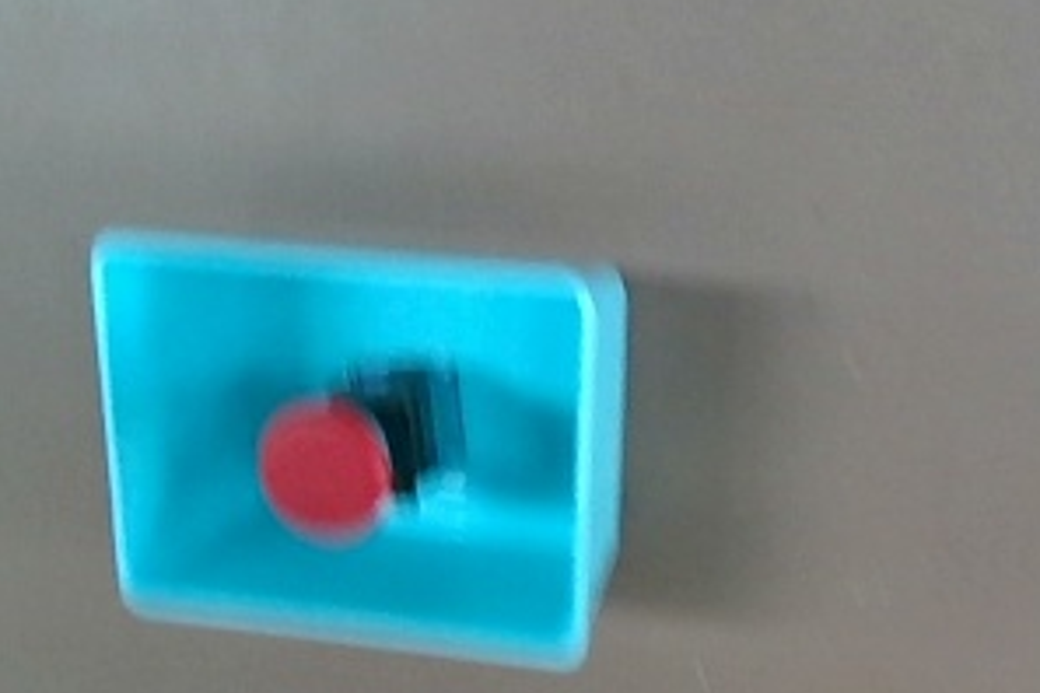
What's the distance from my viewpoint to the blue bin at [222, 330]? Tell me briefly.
In camera coordinates, the blue bin at [222, 330] has a depth of 42 centimetres.

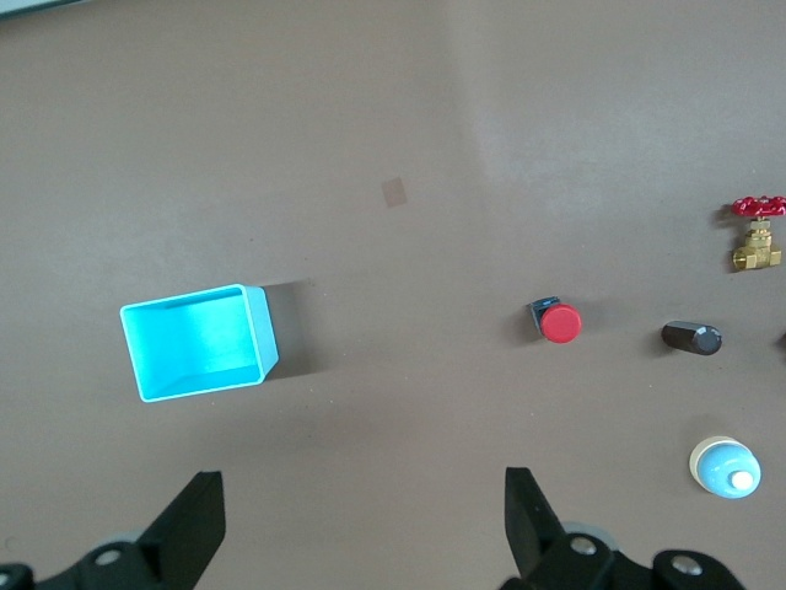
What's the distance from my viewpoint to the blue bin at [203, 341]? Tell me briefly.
In camera coordinates, the blue bin at [203, 341] has a depth of 58 centimetres.

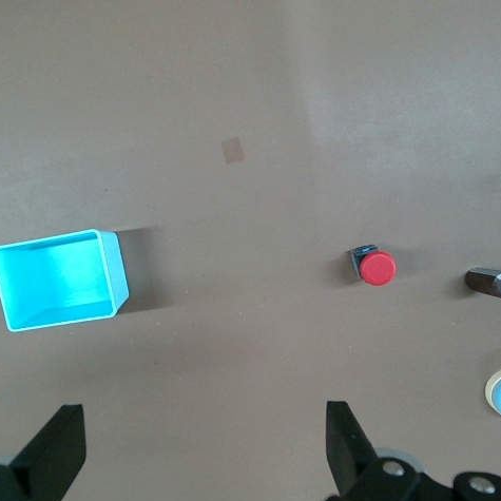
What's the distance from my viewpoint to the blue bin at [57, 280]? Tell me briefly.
In camera coordinates, the blue bin at [57, 280] has a depth of 57 centimetres.

